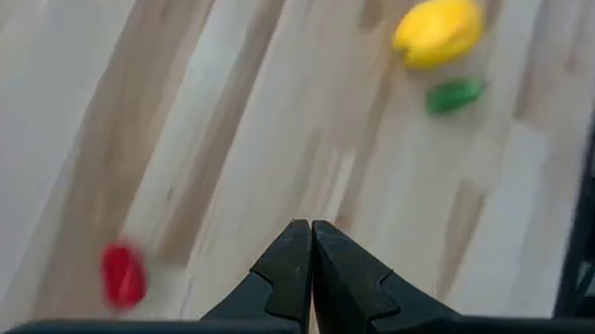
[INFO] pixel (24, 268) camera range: 21 cm
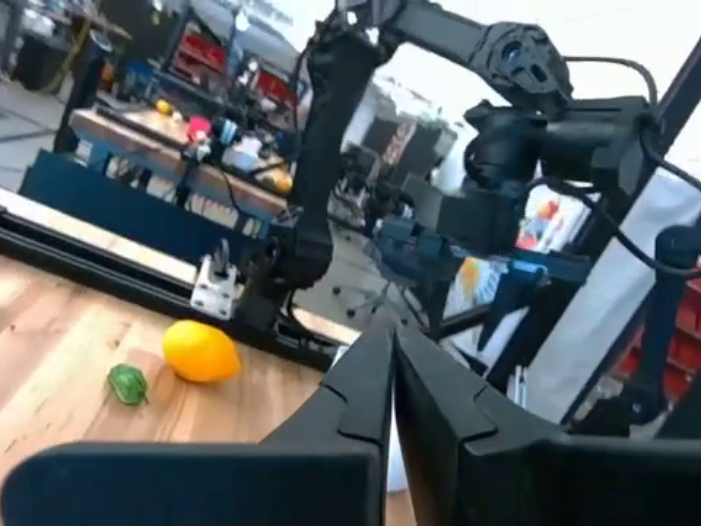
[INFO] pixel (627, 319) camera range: 255 cm
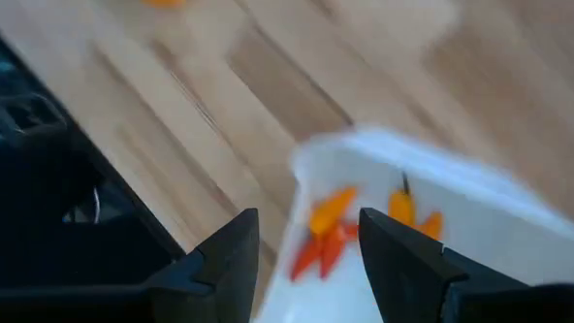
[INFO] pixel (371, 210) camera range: 10 cm
